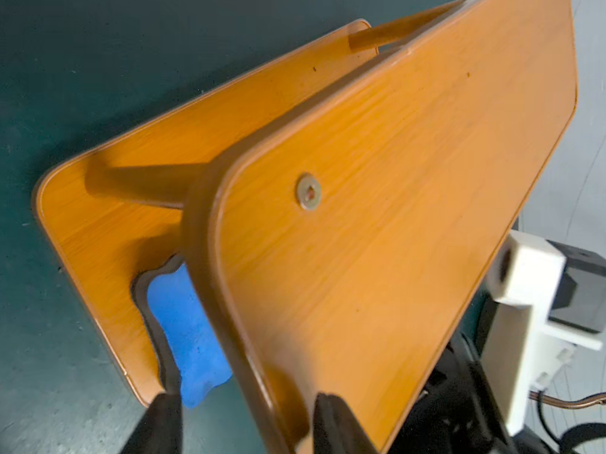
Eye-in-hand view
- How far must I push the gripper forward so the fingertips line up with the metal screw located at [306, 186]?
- Approx. 2.1 cm
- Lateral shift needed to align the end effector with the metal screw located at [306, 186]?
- Right by 1.3 cm
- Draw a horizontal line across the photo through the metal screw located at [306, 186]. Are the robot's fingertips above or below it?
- Below
